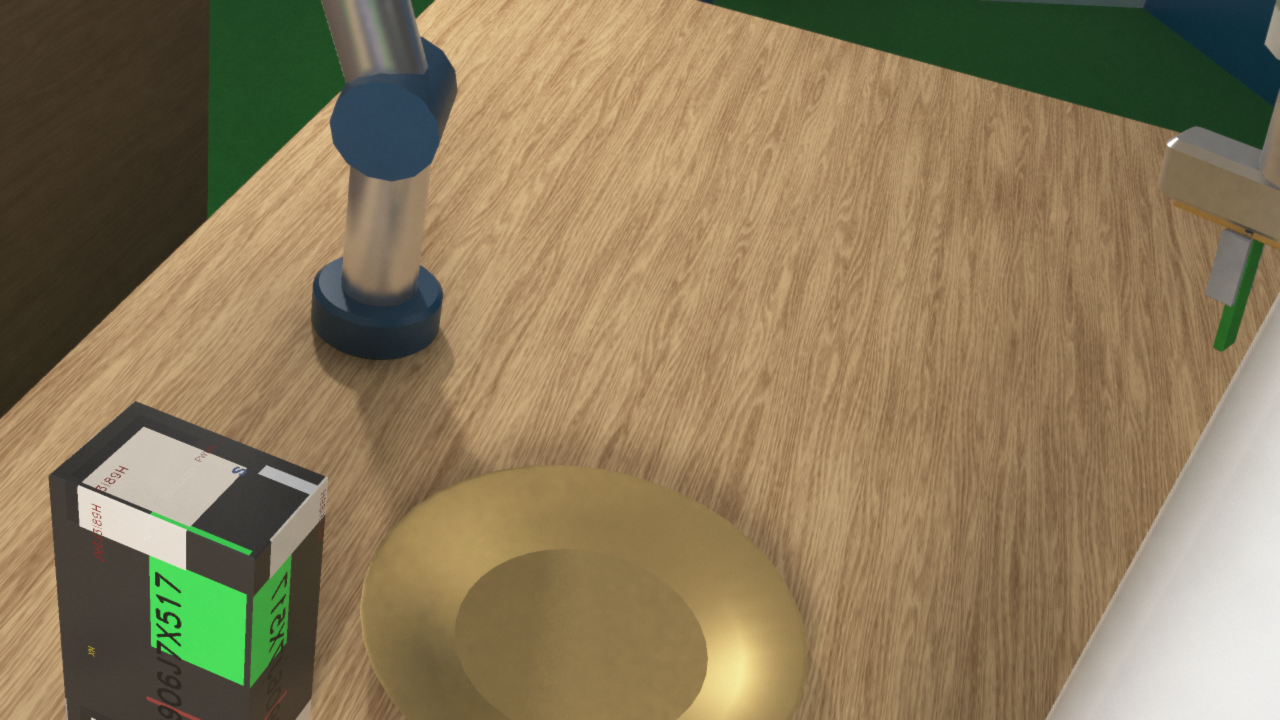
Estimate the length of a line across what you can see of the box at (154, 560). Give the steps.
Physical size ≈ 11.7 cm
Endpoints: (55, 560), (321, 560)
Size in the image = 321 - 55 = 266 px
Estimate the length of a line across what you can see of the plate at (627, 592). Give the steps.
Physical size ≈ 25.0 cm
Endpoints: (362, 592), (790, 592)
Size in the image = 790 - 362 = 428 px
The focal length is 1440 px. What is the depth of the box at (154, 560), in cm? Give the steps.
Depth = focal length × physical size / size in the image = 1440 × 11.7 / 266 = 63.3 cm
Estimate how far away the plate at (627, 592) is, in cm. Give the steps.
Depth = focal length × physical size / size in the image = 1440 × 25.0 / 428 = 84.1 cm
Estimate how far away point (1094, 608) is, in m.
0.931
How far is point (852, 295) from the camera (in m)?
1.185
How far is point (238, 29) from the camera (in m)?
3.082
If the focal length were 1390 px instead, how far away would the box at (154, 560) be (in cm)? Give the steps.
Depth = focal length × physical size / size in the image = 1390 × 11.7 / 266 = 61.1 cm
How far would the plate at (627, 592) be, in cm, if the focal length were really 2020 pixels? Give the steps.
Depth = focal length × physical size / size in the image = 2020 × 25.0 / 428 = 118.0 cm
